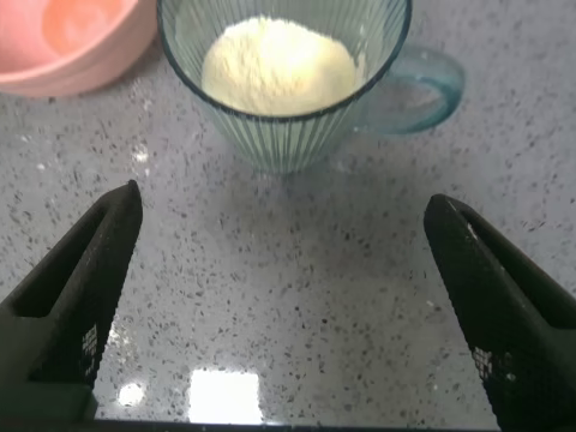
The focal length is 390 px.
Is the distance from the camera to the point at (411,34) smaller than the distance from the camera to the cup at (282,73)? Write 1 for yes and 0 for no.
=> 0
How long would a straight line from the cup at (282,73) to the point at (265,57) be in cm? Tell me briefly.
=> I'd say 1.1 cm.
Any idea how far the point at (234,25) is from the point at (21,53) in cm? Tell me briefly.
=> roughly 14.8 cm
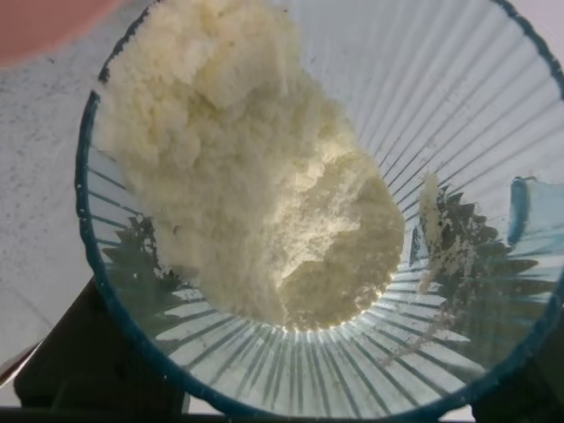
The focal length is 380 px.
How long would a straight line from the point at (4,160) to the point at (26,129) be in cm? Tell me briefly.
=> I'd say 2.7 cm.
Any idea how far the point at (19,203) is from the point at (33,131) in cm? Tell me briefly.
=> roughly 8.3 cm
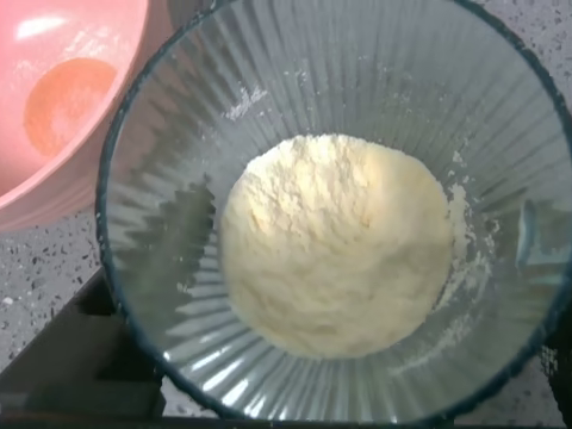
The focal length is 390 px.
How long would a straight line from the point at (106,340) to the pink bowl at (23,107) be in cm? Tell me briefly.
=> I'd say 17.9 cm.
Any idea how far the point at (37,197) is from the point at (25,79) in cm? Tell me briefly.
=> roughly 11.7 cm
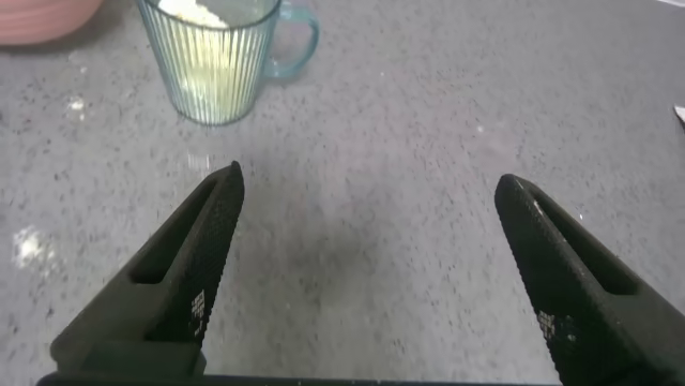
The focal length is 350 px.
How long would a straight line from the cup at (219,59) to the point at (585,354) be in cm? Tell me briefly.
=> I'd say 22.1 cm.
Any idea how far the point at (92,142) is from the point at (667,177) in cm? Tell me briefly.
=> roughly 63.7 cm
